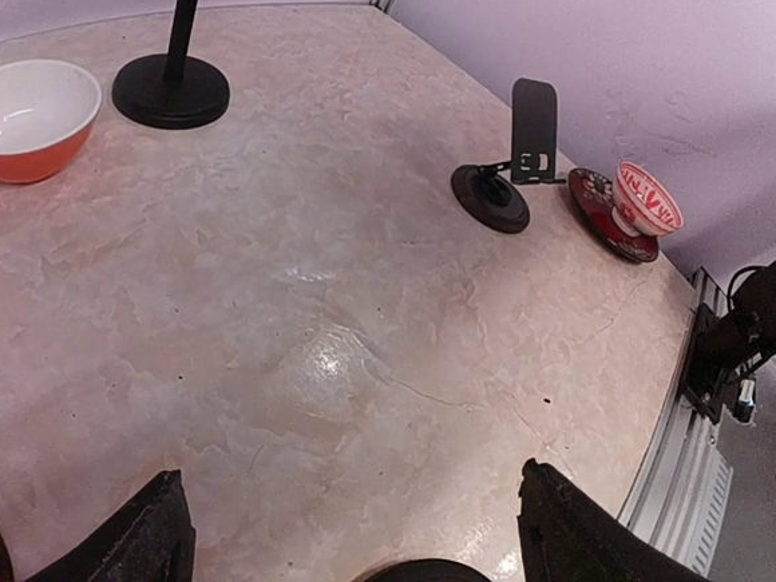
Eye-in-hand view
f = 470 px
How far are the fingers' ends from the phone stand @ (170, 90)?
~39.3cm
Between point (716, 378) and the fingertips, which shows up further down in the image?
the fingertips
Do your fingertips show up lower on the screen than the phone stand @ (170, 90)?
yes
